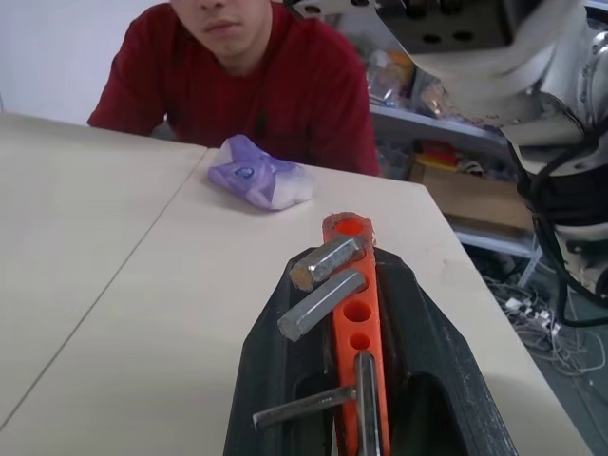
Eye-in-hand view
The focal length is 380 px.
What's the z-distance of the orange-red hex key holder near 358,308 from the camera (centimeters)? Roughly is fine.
7 cm.
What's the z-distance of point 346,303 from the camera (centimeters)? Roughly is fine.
7 cm.
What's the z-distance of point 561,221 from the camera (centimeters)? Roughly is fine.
24 cm.
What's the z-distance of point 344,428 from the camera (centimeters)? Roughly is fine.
6 cm.
